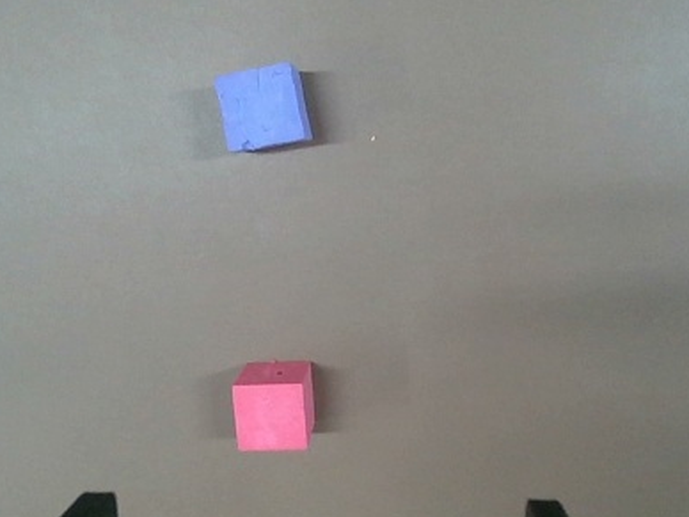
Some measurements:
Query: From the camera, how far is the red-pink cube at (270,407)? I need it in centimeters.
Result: 57.4cm.
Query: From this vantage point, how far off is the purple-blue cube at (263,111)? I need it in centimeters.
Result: 53.7cm.
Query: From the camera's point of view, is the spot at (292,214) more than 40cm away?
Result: Yep.
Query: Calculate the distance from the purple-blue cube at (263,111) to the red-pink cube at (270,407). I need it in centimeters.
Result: 24.1cm.
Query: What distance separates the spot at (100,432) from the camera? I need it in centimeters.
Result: 65.1cm.
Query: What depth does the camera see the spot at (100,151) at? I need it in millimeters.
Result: 607mm.
